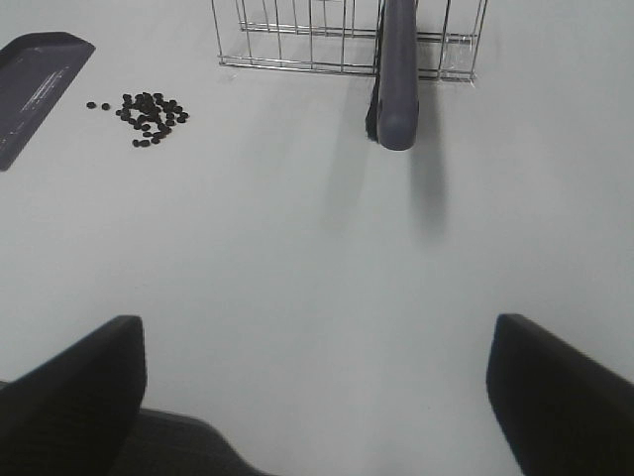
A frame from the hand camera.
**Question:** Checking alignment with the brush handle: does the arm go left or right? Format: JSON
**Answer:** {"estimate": "right"}

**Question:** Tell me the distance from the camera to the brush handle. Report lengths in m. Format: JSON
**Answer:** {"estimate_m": 0.327}

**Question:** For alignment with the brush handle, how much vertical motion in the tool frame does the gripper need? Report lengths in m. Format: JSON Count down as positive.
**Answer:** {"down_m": -0.021}

